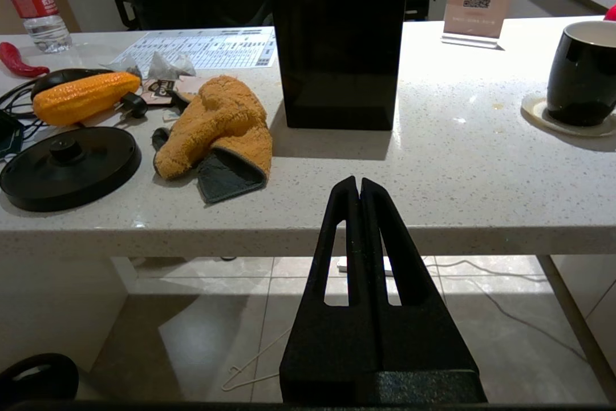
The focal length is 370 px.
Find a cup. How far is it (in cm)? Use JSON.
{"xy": [599, 72], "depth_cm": 39.1}
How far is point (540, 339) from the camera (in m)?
1.089
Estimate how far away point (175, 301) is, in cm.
125.7
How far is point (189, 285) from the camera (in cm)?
129.6
